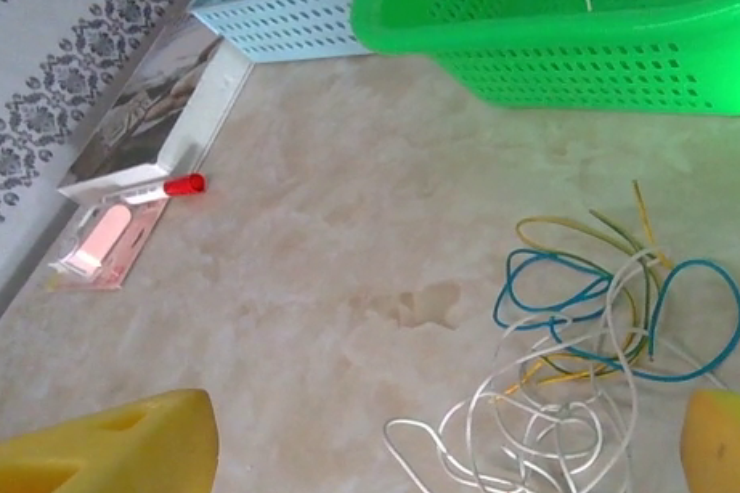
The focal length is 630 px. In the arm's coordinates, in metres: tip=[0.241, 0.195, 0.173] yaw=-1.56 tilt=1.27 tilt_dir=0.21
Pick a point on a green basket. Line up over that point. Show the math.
Green basket: at (708, 23)
Where the gripper would land: below the image
Offset right in the image ≈ 0.063 m
Offset up in the image ≈ 0.148 m
Image right, in the arm's axes = (cos(yaw), sin(yaw)) = (cos(-1.56), sin(-1.56)) = (0.011, -1.000)
Image up, in the arm's axes = (-sin(yaw), cos(yaw)) = (1.000, 0.011)
Move = offset right * image right + offset up * image up = 0.063 * (0.011, -1.000) + 0.148 * (1.000, 0.011) = (0.149, -0.061) m
Goal = tip + move = (0.241, 0.195) + (0.149, -0.061) = (0.390, 0.134) m
Length of the move = sqrt(0.149^2 + (-0.061)^2) = 0.161 m
Lined up already (within 0.02 m)? 0.161 >= 0.02, so no
